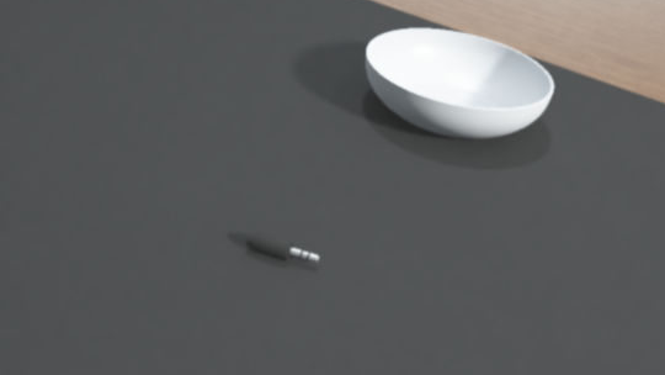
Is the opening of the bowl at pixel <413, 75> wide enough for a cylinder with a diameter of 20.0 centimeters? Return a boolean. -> false
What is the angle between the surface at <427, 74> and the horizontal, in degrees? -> around 34°
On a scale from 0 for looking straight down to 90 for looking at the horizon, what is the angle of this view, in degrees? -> around 57°
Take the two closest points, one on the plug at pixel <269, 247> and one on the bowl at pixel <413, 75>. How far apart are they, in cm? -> around 13.6 centimeters
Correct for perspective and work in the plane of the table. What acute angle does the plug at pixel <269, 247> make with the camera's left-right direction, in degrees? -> around 19°
